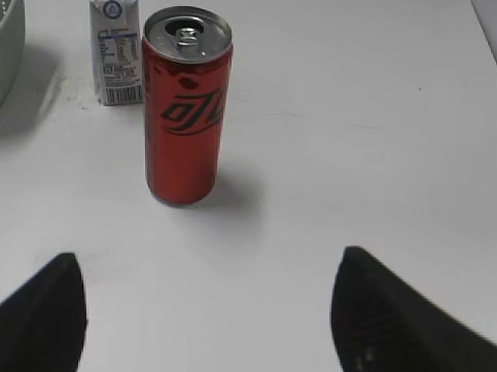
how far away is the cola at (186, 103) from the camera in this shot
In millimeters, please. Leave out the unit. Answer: 299
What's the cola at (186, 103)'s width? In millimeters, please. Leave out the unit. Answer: 50
